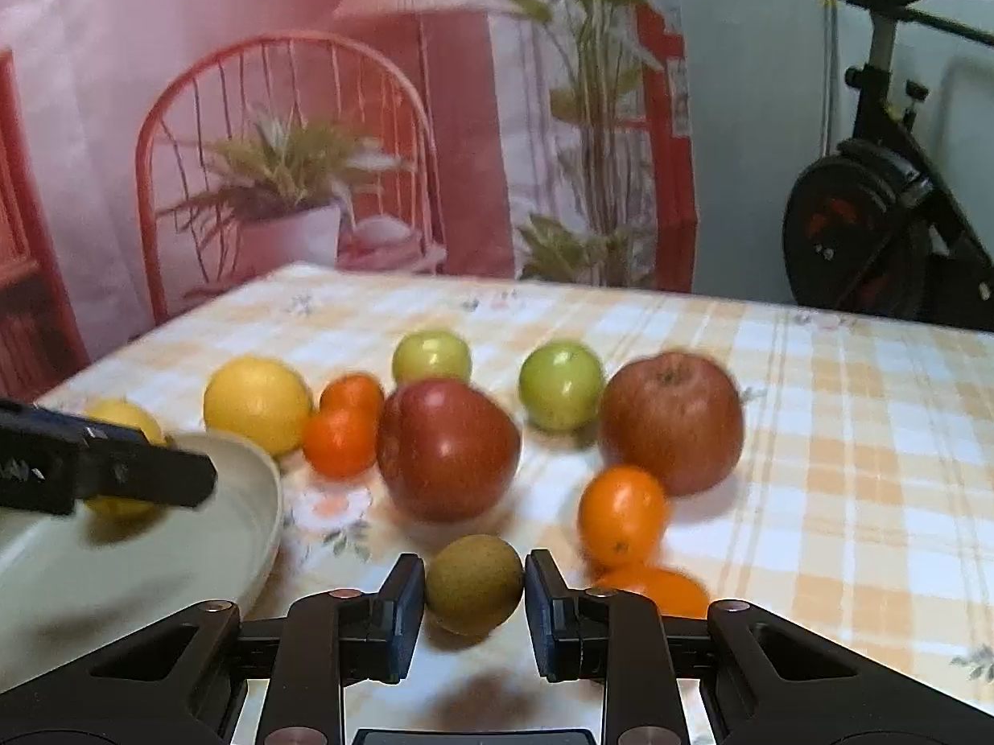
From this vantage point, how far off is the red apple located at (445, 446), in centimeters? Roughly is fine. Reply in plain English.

23 centimetres, roughly.

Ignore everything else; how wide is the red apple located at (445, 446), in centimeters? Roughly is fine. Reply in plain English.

Maybe 6 centimetres.

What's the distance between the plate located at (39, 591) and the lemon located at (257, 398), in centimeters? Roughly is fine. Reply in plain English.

Estimated: 16 centimetres.

